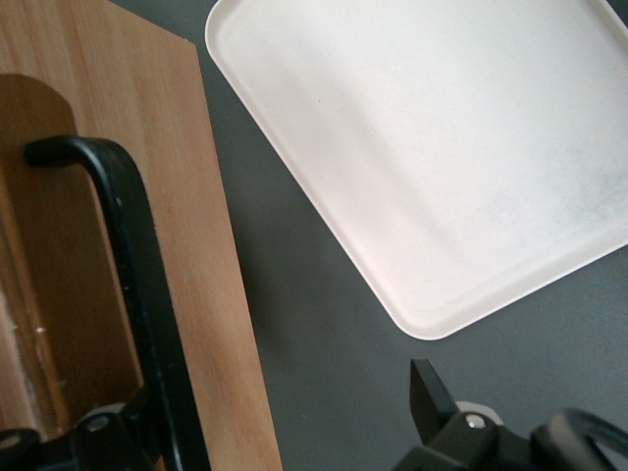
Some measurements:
If I'm looking through this camera, how far away is pixel (x=302, y=160)? In m, please. Tell me briefly. 0.370 m from the camera.
1 m: is pixel (x=317, y=334) farther than that from the camera? Yes or no? no
Distance of the handle at (x=128, y=244) from camera < 0.05 m? Yes or no? no
Check: pixel (x=15, y=114) nearer than 0.053 m to camera? Yes or no? no
What distance is there between the handle at (x=128, y=244) and pixel (x=317, y=334)? In m, please. Answer in a sentence. That's roughly 0.317 m.
